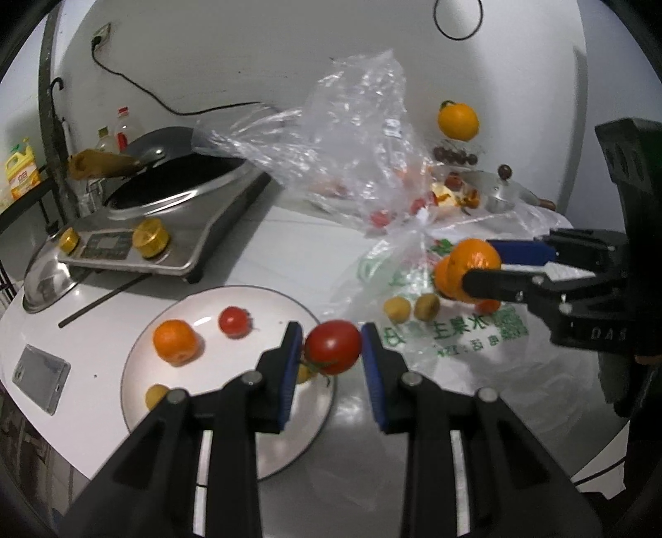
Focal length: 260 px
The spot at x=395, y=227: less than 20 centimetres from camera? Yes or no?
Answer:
no
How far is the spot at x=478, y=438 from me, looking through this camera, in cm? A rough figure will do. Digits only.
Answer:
5
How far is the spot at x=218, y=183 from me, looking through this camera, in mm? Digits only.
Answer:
314
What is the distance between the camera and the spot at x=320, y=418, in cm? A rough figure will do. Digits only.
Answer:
14
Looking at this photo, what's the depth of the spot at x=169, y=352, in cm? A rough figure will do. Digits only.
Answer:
17
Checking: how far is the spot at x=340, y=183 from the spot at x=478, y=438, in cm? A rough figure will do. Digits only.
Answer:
35
